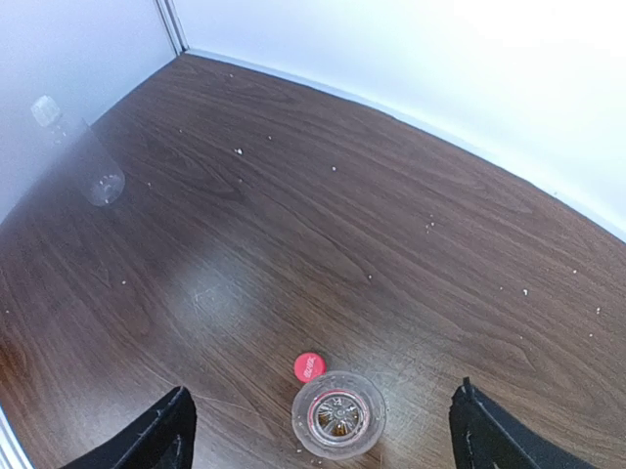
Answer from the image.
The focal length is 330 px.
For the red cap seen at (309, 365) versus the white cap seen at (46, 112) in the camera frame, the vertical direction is down.
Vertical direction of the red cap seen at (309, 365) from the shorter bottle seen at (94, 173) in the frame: down
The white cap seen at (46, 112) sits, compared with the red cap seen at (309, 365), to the left in the photo.
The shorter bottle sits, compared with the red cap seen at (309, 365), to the left in the photo.
